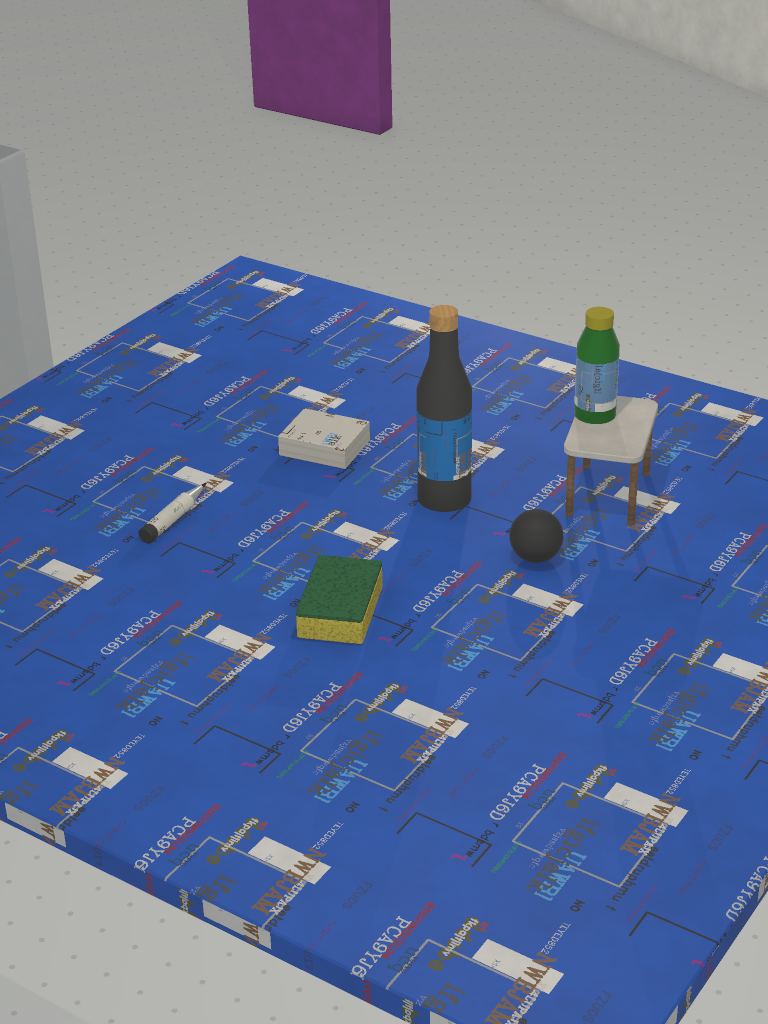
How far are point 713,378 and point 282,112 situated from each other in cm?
183.2

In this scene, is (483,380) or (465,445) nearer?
(465,445)

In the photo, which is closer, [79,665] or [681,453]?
[79,665]

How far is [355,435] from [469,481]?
166 millimetres

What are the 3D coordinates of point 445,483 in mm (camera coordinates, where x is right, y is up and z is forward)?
(67, 31, 1990)

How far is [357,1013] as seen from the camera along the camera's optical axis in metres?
2.324

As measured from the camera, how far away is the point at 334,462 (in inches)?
82.32

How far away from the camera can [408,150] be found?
4.793m

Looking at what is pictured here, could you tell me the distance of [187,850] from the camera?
5.139 feet

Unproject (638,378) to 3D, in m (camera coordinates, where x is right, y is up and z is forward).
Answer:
(0.315, 0.165, 2.257)

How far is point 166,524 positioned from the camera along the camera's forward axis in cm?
198.0

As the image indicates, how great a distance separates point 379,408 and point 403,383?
2.70 inches

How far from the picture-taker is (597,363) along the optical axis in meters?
1.944

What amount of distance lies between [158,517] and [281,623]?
0.224 m

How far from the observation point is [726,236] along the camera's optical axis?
14.092 ft

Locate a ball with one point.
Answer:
(536, 535)

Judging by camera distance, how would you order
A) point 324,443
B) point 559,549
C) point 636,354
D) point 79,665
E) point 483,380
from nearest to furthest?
1. point 79,665
2. point 559,549
3. point 324,443
4. point 483,380
5. point 636,354

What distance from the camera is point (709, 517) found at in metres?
1.989
